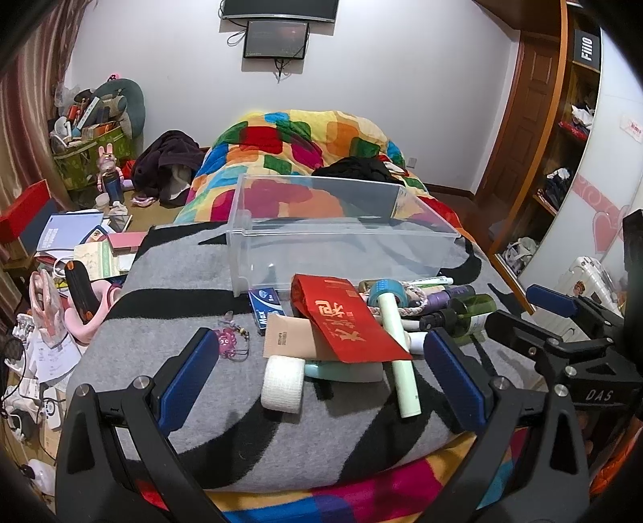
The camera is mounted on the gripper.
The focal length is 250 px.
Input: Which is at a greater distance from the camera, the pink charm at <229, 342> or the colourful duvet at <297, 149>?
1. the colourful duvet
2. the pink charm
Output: 1
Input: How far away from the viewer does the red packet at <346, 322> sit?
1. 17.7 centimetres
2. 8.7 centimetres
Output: 1
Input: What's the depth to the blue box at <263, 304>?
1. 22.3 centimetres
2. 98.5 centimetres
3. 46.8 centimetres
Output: 1
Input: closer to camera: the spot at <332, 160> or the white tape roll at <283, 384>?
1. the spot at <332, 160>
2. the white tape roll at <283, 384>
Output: 2
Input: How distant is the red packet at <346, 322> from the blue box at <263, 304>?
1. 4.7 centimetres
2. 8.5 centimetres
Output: 2
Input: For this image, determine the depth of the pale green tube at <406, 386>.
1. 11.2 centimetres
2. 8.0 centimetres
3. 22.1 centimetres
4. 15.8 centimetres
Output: 4
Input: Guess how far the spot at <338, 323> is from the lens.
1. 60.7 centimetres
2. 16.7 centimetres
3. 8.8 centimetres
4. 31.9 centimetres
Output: 2
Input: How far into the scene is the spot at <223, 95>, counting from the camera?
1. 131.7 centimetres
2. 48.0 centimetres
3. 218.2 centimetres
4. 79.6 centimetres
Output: 1
